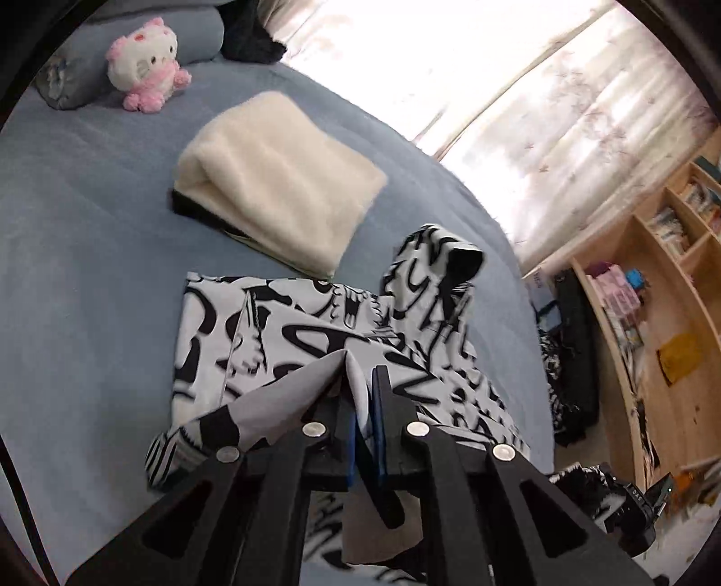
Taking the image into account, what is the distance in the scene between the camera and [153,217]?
0.274m

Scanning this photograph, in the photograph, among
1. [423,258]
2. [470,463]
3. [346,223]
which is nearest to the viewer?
[470,463]

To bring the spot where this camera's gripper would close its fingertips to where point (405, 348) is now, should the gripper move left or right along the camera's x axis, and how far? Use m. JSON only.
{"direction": "right", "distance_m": 0.070}

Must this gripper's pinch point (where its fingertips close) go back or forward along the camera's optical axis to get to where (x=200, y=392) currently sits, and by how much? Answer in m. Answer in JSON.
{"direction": "forward", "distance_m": 0.079}

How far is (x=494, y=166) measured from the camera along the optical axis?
3.538 ft

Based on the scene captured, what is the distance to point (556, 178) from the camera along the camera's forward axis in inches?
39.06

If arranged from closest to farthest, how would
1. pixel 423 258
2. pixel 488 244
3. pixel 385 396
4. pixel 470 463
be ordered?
pixel 470 463
pixel 385 396
pixel 423 258
pixel 488 244

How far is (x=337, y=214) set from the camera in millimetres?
353

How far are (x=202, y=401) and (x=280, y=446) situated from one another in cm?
18.4

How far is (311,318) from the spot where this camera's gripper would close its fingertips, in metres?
0.196

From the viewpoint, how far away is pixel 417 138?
42.35 inches

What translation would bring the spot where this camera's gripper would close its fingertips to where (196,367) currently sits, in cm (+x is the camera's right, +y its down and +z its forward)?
(-14.9, 2.2, 8.9)

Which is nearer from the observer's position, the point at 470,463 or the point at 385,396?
the point at 470,463

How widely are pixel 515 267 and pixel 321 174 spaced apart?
0.991m

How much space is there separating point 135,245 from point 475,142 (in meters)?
1.292

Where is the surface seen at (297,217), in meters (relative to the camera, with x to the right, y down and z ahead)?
(-0.077, -0.109, 0.325)

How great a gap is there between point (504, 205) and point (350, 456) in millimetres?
1473

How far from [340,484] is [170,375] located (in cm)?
23.3

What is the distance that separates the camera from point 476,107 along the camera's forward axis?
0.895m

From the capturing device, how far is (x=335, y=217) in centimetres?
35.1

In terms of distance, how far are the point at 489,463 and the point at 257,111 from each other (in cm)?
47.2

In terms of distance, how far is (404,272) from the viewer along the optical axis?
1.524ft

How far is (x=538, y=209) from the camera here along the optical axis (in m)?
1.116

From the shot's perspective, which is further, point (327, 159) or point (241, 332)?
point (327, 159)

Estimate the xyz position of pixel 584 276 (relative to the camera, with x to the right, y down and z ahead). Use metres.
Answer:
(1.083, -0.140, 1.006)

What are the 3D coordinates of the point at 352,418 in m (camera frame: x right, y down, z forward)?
(-0.002, 0.037, 0.086)
